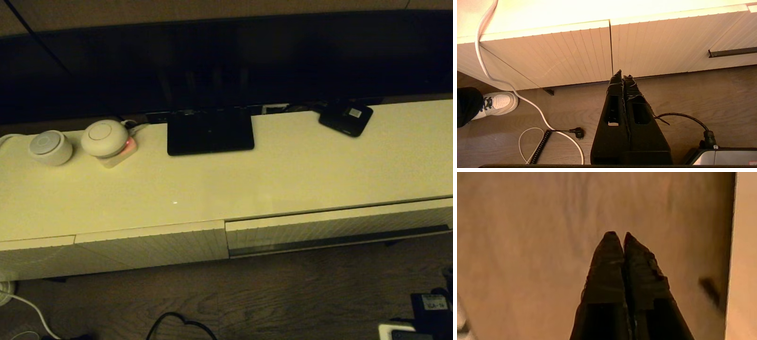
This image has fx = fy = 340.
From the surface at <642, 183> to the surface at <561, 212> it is 13.5 centimetres.
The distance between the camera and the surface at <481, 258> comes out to 55.3 centimetres.
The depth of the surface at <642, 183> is 53.7 centimetres.
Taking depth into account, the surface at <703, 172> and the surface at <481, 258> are 38.2 centimetres apart.
